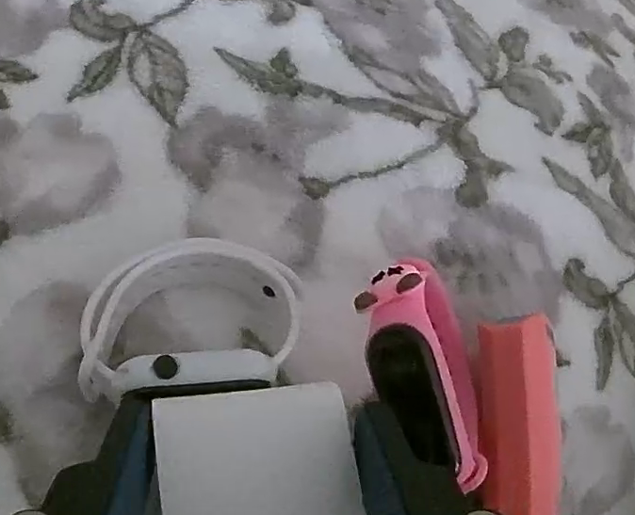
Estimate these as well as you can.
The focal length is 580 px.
From where this photo was taken, how far away is the white charger @ x=257, y=485?
11 centimeters
How much depth separates the surface at x=31, y=310 from the surface at x=546, y=108?
9 centimeters
Any idea how far the surface at x=558, y=27 is from the white charger @ x=257, y=485?
27 centimeters
